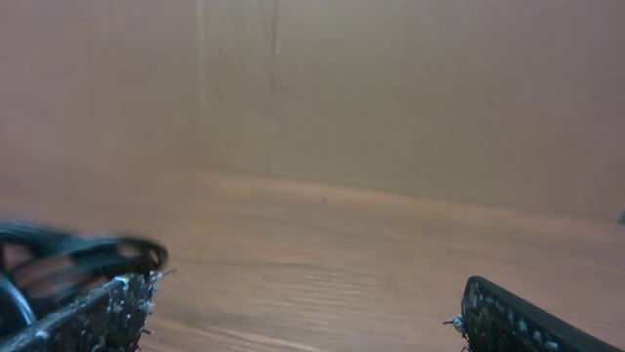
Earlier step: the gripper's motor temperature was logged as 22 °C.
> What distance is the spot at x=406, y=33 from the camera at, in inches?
20.7
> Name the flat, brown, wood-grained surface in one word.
Table
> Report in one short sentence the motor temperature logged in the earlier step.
The logged motor temperature was 22 °C.
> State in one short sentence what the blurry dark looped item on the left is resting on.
The dark looped item is on the wooden surface.
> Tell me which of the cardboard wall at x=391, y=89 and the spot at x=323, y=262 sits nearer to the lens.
spot at x=323, y=262
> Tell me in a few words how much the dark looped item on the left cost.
Can't tell from the photo.
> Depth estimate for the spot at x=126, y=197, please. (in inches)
21.8
